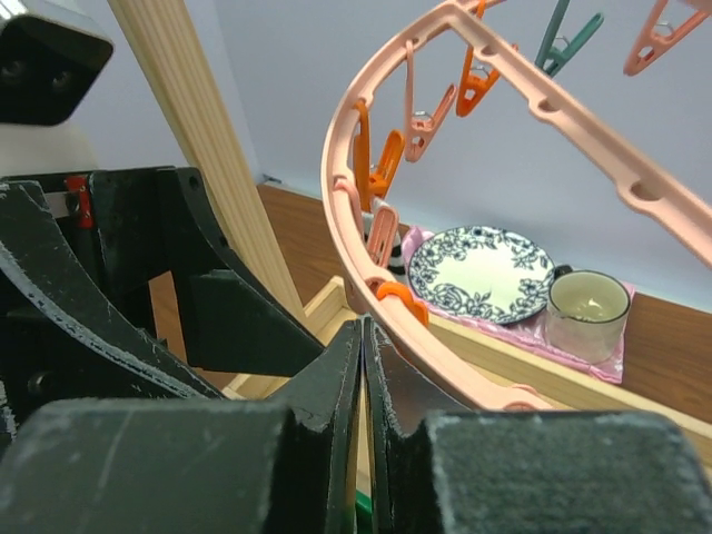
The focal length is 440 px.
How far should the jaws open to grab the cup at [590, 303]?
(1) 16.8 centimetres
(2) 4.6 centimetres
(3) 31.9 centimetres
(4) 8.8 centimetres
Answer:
(4)
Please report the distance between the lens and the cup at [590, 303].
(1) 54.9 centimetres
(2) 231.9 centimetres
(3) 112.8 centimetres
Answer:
(1)
